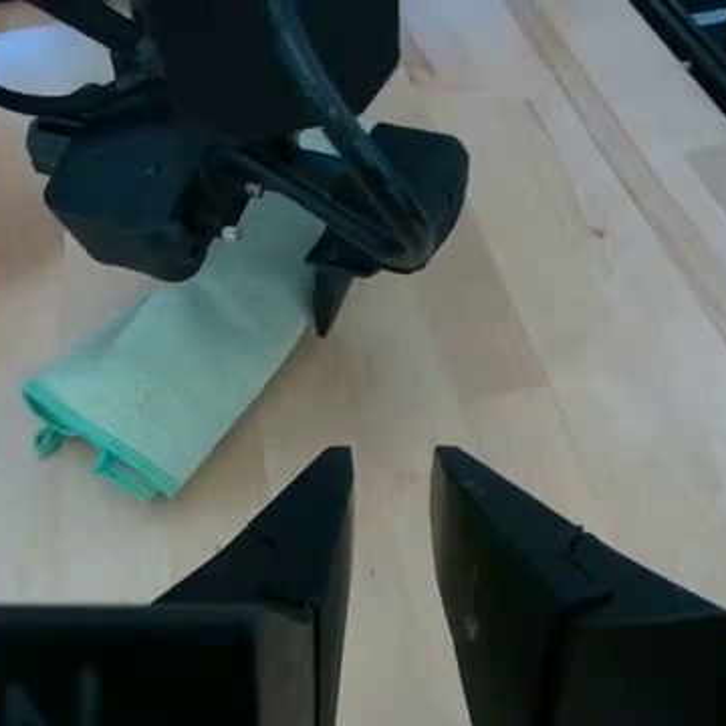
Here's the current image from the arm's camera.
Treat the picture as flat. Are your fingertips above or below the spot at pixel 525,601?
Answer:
above
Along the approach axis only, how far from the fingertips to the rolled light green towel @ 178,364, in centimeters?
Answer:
17.1
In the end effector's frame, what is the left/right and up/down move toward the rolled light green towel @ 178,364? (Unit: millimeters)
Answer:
left 78, down 39
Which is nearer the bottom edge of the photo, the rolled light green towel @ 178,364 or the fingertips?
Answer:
the fingertips
